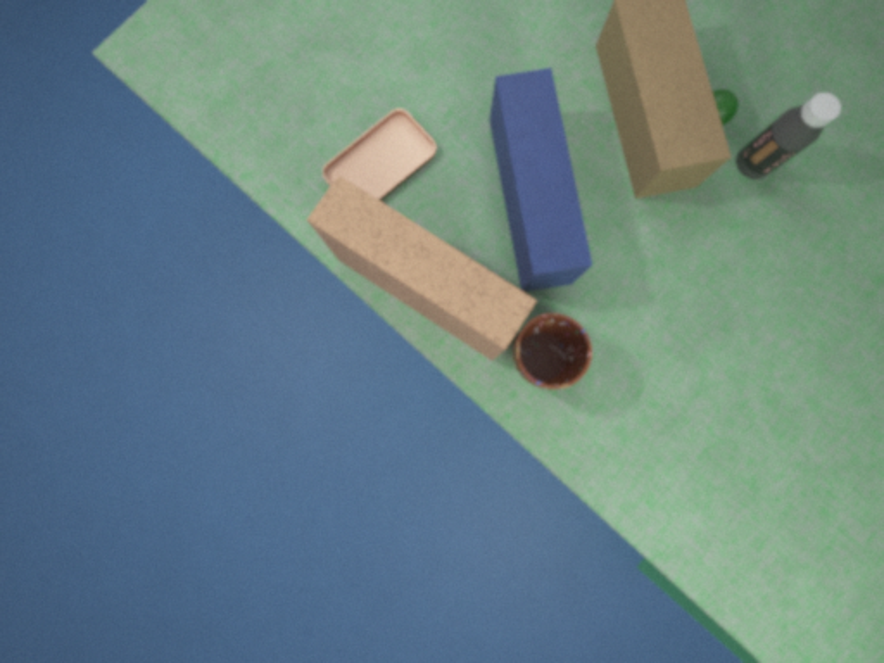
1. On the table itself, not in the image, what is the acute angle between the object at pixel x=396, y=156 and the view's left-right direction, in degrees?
41 degrees
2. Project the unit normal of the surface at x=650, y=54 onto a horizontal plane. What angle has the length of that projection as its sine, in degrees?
0 degrees
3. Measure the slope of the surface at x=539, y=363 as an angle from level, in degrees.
0 degrees
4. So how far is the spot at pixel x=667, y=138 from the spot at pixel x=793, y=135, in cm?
12.9 centimetres
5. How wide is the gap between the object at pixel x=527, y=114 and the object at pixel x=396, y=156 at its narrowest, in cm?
7.3 centimetres
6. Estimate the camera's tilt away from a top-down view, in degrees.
8 degrees
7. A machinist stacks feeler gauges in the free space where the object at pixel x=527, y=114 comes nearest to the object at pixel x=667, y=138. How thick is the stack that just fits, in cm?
9.3 centimetres
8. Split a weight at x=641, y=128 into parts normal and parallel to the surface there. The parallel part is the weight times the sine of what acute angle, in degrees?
88 degrees
